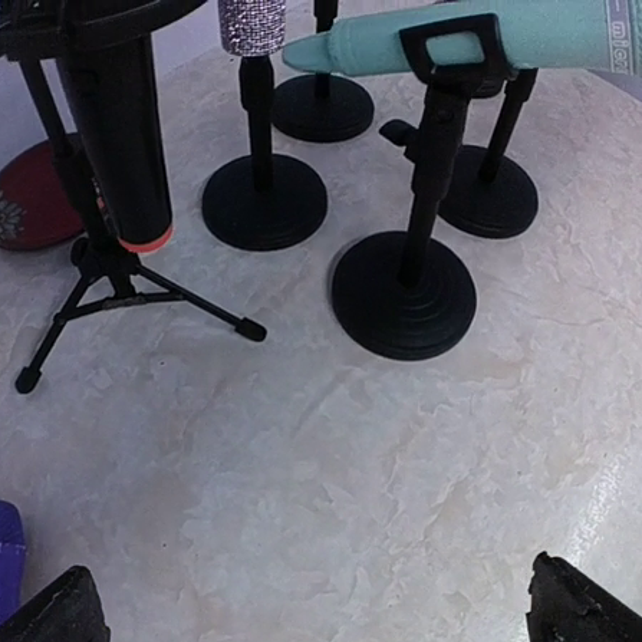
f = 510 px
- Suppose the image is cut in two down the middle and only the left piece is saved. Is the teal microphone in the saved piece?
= no
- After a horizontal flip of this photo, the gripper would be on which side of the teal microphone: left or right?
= right
